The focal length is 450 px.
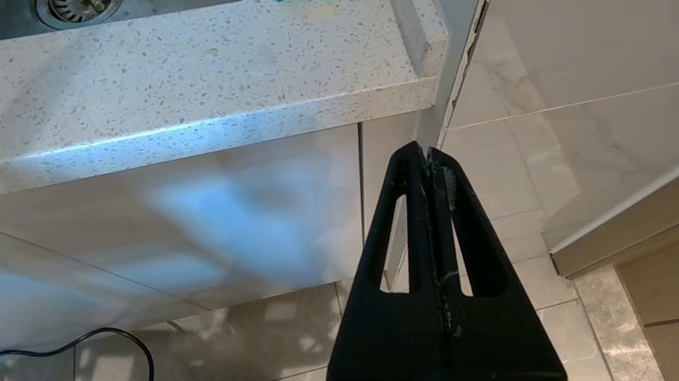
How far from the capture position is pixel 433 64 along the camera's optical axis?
272 millimetres

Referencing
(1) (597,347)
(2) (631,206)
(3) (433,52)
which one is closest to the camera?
(3) (433,52)

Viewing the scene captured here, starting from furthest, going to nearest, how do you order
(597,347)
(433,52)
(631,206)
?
(597,347)
(631,206)
(433,52)

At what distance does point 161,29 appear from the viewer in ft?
1.050

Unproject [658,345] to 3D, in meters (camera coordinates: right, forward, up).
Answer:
(0.680, 0.894, -0.332)

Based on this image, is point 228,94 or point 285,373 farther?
point 285,373

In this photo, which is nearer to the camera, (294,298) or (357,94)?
(357,94)

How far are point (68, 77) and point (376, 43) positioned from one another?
20.5 centimetres

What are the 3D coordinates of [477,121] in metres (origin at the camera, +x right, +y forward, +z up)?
(0.103, 0.322, 0.051)

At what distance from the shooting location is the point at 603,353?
2.989 ft

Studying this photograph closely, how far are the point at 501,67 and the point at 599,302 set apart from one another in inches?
34.73

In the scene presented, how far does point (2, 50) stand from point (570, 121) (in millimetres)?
423

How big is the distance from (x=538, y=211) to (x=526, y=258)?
36.8cm

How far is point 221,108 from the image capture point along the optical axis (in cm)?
29.2

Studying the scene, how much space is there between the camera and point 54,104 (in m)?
0.301

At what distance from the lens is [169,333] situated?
39.21 inches

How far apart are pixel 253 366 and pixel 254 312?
0.111 m

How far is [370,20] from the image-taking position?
0.311m

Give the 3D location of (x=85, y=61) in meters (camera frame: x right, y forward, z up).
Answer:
(-0.169, 0.313, 0.087)

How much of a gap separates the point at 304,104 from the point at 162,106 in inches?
3.56

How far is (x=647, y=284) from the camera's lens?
0.851 meters

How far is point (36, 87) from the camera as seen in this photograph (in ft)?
1.009
